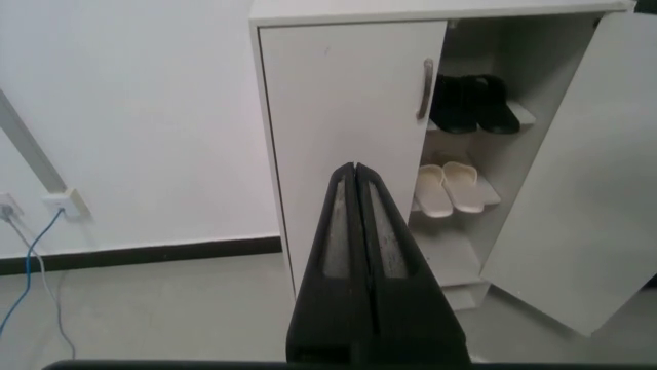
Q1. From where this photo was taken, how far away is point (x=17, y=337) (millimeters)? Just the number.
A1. 901

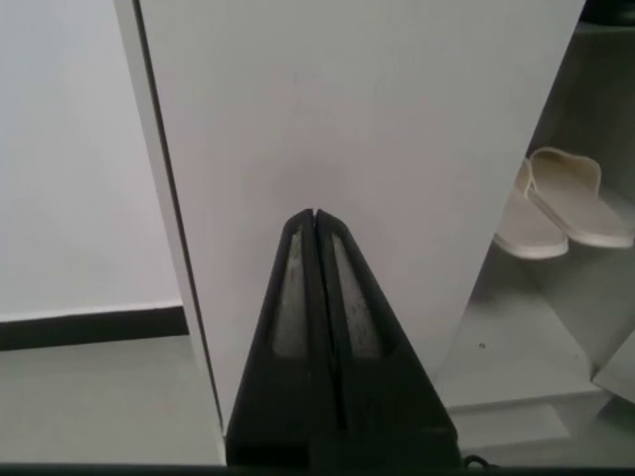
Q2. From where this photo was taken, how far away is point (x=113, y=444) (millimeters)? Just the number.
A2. 608

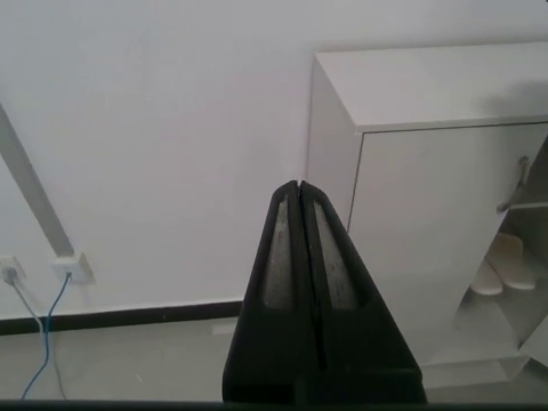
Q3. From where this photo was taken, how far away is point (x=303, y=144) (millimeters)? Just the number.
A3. 760

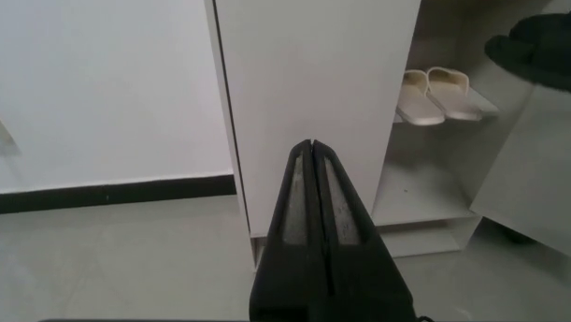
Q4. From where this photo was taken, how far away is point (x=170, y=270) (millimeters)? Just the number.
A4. 721

